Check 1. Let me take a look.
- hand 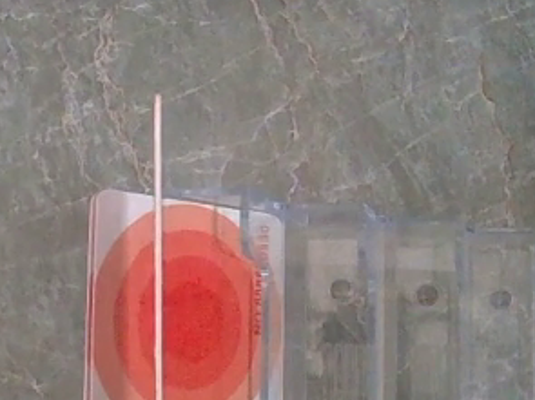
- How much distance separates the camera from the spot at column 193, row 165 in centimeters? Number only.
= 26.0
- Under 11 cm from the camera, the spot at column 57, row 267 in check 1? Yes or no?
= no
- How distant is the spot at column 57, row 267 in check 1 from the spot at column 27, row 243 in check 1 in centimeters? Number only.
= 1.5
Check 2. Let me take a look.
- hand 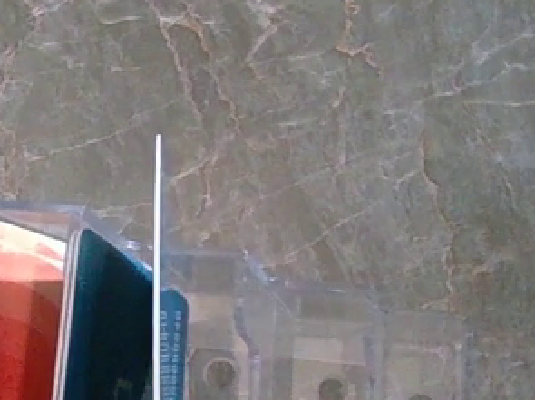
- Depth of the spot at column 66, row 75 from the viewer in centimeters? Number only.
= 22.9
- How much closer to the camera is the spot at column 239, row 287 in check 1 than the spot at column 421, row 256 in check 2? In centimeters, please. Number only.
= 3.8
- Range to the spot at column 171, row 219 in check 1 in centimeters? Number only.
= 15.7
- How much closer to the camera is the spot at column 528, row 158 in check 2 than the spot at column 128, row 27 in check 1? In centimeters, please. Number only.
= 5.8
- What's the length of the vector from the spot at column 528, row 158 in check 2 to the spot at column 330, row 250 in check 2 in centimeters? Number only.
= 6.1
